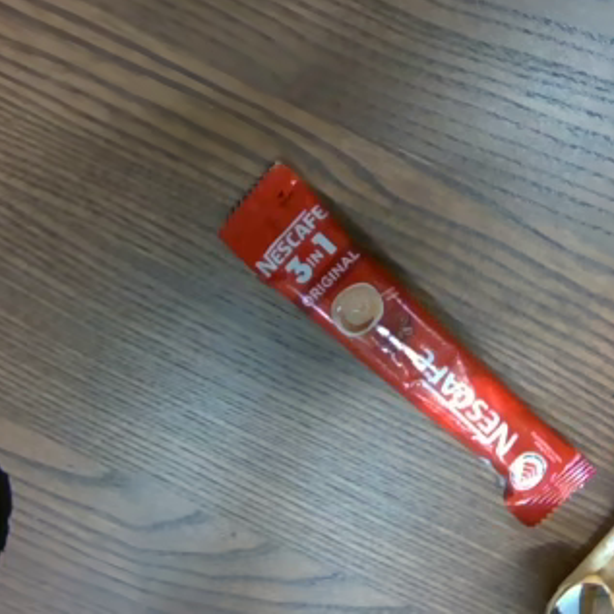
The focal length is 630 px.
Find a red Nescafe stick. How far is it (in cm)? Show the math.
Position in the image: (283, 233)
Edges: (247, 195), (558, 502)
Span in the image = √((558 − 247)² + (502 − 195)²) = 437 px
True span ≈ 15.5 cm
Distance = focal length × true span / span in the image = 630 × 15.5 / 437 = 22.3 cm
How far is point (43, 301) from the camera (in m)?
0.233
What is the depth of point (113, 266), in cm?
22.6
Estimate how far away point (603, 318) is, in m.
0.215
